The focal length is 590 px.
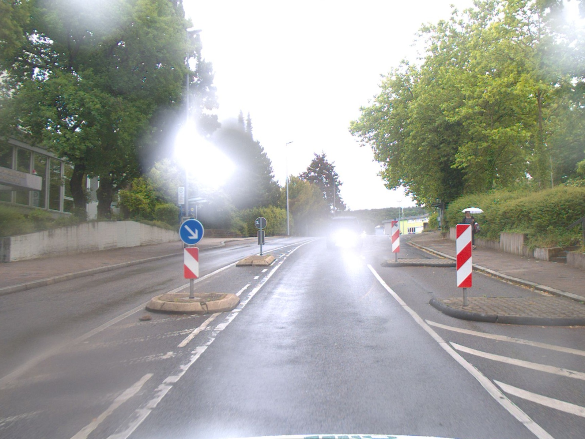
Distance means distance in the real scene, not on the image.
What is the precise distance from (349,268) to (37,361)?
39.8 ft

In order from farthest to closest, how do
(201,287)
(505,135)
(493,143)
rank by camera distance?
(493,143) → (505,135) → (201,287)

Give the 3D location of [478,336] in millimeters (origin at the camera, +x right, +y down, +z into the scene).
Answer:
(2439, 1466, 7653)

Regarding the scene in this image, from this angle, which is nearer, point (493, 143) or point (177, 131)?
point (493, 143)

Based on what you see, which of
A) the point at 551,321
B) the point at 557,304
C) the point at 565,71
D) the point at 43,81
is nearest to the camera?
the point at 551,321

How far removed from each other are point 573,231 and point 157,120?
19132 mm

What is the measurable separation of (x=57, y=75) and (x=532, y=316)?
827 inches

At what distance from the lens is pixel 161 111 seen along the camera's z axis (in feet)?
83.2

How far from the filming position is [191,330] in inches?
320

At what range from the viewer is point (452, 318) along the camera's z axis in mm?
9553

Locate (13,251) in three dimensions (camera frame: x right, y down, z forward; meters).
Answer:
(-9.09, 1.00, 19.74)

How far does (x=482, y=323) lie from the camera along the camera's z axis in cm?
945

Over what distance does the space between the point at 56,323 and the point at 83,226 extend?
17066 mm

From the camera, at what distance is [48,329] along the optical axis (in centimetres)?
863

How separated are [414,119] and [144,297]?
91.0ft

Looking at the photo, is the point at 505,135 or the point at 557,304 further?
the point at 505,135

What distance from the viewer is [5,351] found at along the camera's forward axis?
7038mm

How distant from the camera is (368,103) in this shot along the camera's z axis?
4164 centimetres

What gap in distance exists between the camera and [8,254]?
1969 centimetres

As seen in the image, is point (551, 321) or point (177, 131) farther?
point (177, 131)

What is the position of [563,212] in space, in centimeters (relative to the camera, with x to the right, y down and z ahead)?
(882, -24, 1885)

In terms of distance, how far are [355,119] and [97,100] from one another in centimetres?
2548

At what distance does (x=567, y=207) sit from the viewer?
1875 centimetres
